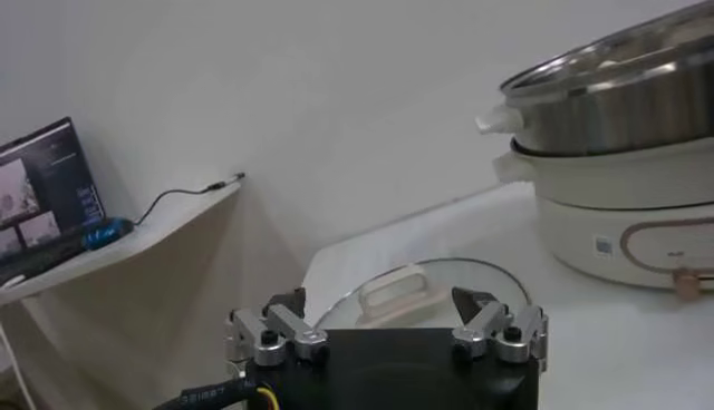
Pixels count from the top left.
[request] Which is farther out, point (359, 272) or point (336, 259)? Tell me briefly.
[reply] Point (336, 259) is more distant.
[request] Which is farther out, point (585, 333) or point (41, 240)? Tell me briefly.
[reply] Point (41, 240) is more distant.
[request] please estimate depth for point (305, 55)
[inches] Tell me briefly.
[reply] 27.6 inches or so.
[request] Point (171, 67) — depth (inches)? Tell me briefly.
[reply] 28.7 inches from the camera.
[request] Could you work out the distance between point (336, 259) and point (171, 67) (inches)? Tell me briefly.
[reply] ~19.9 inches
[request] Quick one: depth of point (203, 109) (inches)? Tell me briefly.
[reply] Estimated at 29.6 inches.
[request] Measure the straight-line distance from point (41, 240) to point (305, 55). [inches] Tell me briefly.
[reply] About 27.4 inches, straight-line.
